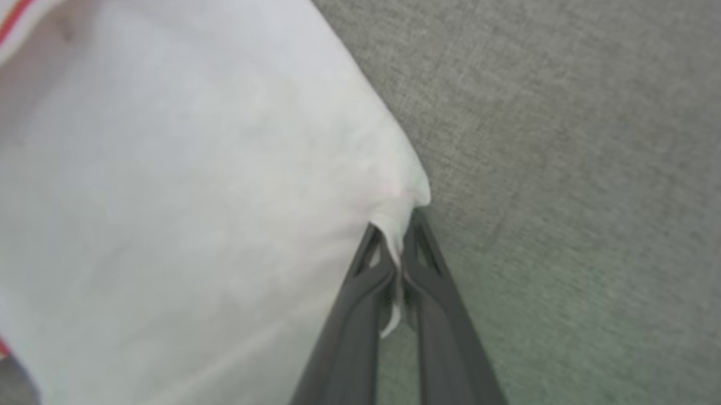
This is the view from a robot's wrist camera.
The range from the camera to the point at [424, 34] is 9.7 centimeters.
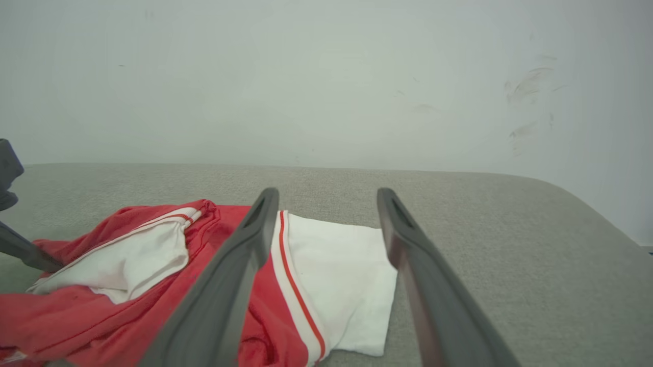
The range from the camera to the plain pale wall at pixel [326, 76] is 49.3 centimeters.
